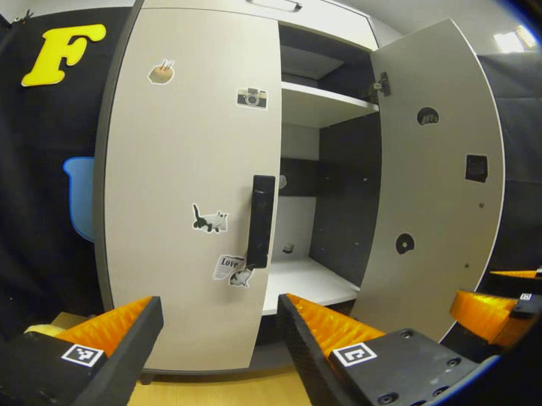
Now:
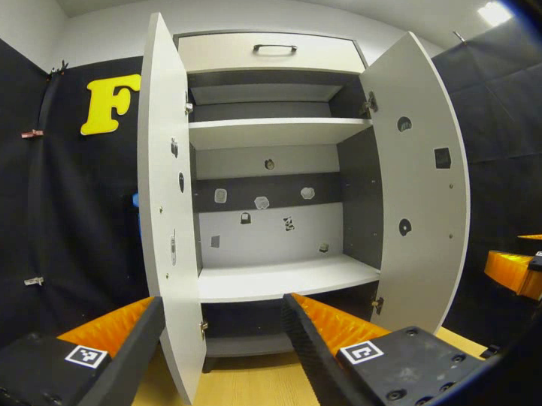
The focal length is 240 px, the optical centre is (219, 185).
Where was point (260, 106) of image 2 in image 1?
hidden
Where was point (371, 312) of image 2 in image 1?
hidden
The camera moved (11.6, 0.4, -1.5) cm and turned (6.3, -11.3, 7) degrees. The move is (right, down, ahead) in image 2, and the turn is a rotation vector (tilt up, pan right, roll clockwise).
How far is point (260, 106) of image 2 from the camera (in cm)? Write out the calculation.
Match in image 1: hidden, so can't triangulate
Depth by eye ≈ 78.1 cm
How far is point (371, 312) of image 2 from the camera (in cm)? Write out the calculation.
Match in image 1: hidden, so can't triangulate
Depth by eye ≈ 49.2 cm
